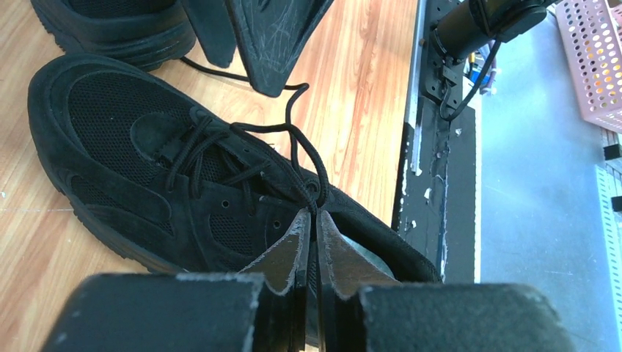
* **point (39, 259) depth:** 0.191 m.
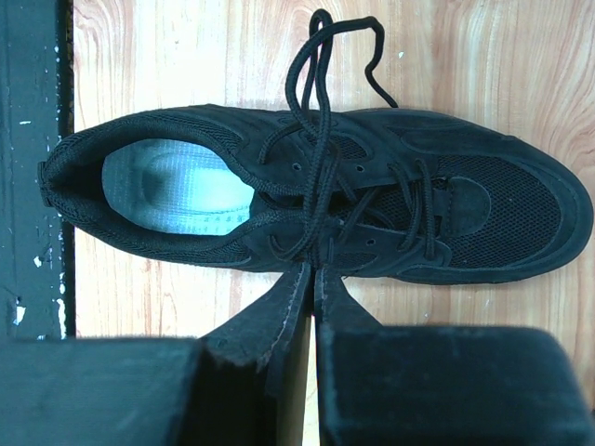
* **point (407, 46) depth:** 0.256 m.
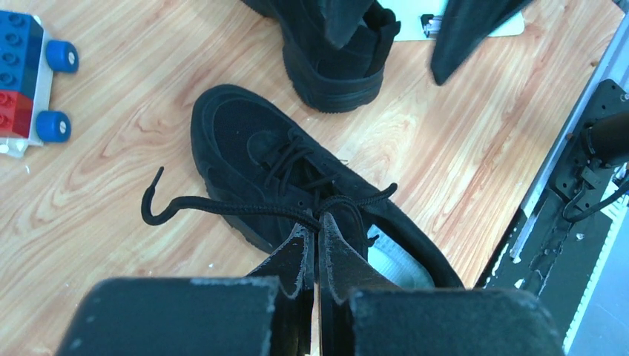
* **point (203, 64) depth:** 0.322 m.
